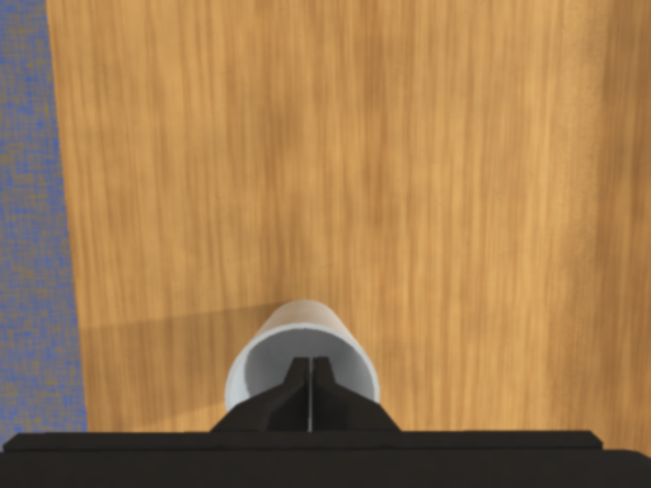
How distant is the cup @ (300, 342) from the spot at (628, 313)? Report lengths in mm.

258 millimetres

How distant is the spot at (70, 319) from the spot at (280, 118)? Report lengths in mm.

1167 millimetres

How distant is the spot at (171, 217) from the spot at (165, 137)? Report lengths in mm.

57 millimetres

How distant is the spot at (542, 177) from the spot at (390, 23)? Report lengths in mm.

157 millimetres

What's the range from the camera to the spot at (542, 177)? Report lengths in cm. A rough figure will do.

35 centimetres

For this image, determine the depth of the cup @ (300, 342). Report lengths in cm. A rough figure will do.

35 centimetres

